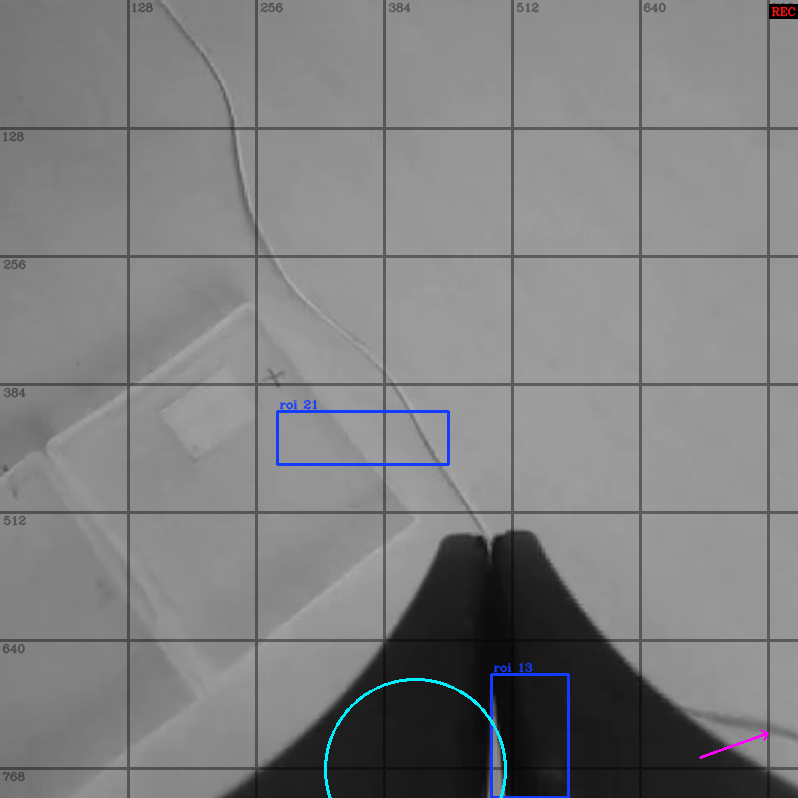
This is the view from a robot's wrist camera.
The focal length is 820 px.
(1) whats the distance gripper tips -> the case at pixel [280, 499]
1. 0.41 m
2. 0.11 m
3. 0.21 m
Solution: 3
